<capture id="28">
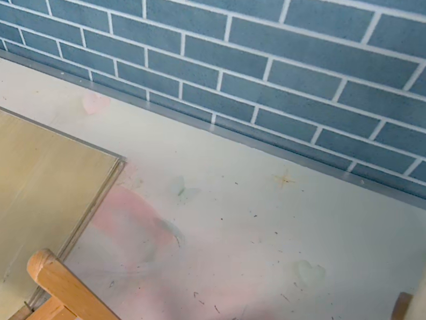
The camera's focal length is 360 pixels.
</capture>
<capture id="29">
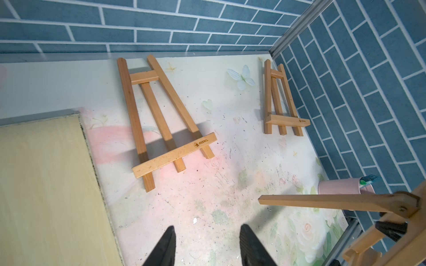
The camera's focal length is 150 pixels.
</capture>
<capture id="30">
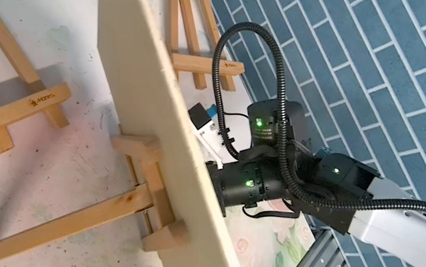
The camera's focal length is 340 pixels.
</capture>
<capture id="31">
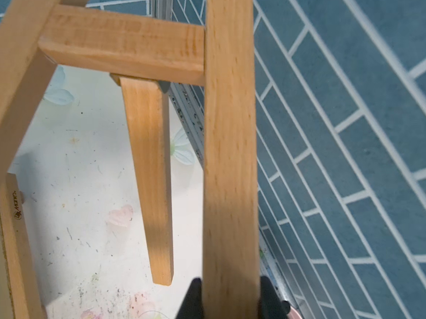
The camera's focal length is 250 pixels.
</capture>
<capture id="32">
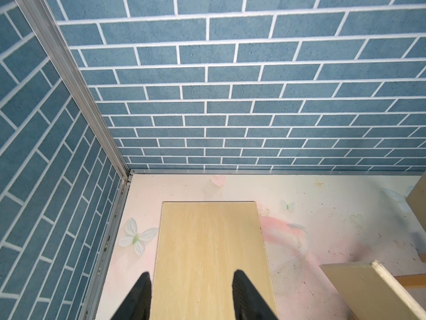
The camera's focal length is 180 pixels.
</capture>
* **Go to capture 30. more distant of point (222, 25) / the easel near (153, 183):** point (222, 25)
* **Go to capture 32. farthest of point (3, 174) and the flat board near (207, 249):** flat board near (207, 249)
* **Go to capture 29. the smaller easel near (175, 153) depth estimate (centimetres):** 31.3
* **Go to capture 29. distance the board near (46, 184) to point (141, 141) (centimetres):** 15.7
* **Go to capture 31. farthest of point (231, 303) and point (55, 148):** point (55, 148)
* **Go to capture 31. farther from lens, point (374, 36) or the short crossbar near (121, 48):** point (374, 36)
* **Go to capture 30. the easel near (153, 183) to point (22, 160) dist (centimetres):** 22.7
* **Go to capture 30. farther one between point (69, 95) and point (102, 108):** point (102, 108)
